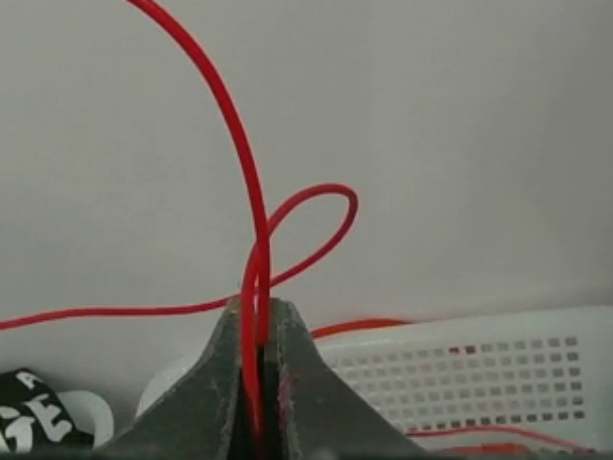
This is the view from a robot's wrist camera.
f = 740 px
What is the distance between the camera and the point at column 529, row 411, in centimeters?
Around 51.8 cm.

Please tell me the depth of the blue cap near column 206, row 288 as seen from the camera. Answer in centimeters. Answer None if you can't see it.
None

Could you estimate how far the white basket near column 561, row 355 is from the camera, in centimeters? Answer None if you can't see it.
Around 48.4 cm.

